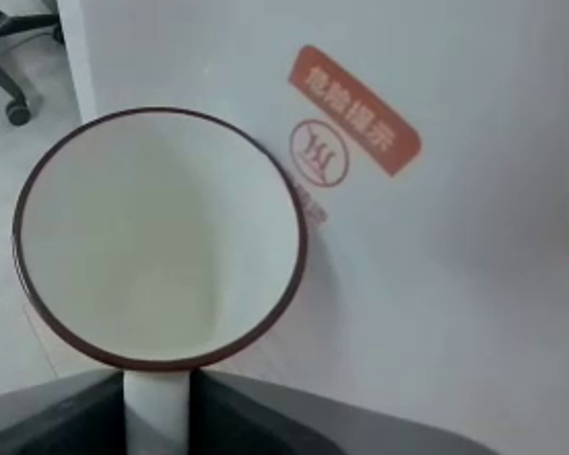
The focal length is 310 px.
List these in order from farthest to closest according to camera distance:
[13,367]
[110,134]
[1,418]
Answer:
[13,367] → [110,134] → [1,418]

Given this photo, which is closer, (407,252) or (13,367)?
(407,252)

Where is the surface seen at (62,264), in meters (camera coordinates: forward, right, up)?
(0.076, -0.064, -0.012)

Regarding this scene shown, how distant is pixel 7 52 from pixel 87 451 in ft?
3.87

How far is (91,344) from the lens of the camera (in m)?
0.07

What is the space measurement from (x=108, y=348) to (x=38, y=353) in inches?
22.90

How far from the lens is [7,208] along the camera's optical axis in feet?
1.65

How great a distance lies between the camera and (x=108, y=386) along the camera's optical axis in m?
0.08

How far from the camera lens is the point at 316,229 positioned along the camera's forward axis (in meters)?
0.10

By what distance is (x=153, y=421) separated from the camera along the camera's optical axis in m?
0.08

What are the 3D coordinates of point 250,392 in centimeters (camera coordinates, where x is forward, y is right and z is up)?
(8.6, -0.7, -4.8)

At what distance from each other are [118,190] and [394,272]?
0.279ft

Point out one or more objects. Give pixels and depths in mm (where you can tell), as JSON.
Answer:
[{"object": "white cup", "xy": [159, 237], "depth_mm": 92}, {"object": "water dispenser", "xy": [477, 3]}]

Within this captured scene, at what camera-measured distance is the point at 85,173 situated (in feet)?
0.27

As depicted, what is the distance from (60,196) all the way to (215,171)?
5.1 centimetres

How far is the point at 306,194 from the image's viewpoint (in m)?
0.09

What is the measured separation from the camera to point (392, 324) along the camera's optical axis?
9.4 cm

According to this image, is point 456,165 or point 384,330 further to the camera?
point 384,330
